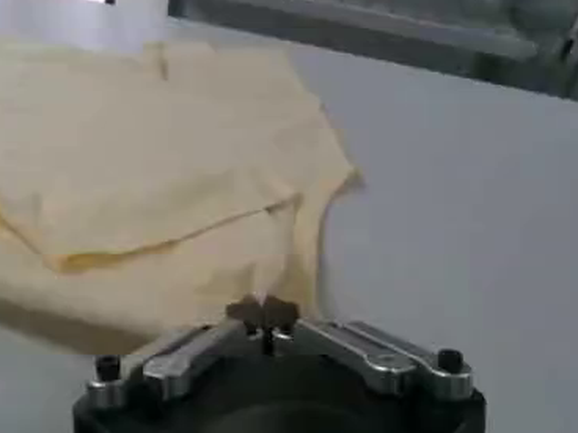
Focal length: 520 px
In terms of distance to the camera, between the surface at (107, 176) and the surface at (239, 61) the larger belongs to the surface at (239, 61).
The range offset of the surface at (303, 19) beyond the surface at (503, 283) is 1.131 m.
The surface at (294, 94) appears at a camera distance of 0.510 m.
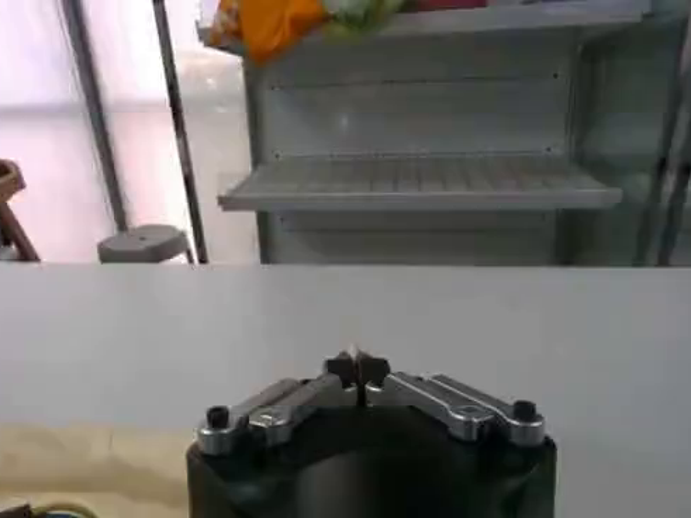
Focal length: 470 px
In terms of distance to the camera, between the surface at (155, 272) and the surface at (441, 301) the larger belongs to the surface at (155, 272).
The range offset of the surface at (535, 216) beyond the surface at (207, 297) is 0.854 m.
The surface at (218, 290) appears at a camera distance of 0.502 m.
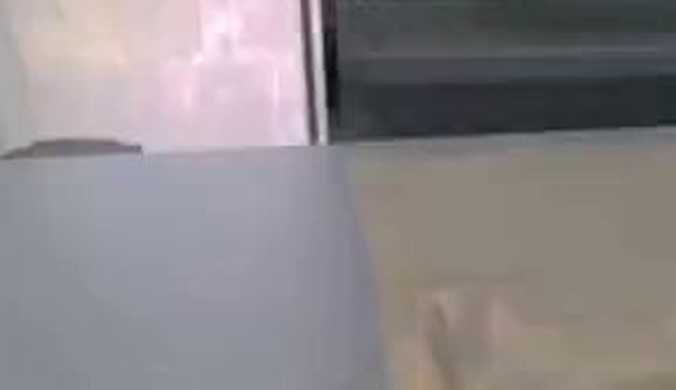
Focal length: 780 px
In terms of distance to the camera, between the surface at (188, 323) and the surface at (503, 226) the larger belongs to the surface at (503, 226).
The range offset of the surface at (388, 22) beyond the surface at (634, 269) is 0.883 m.
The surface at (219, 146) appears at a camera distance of 1.626 m.
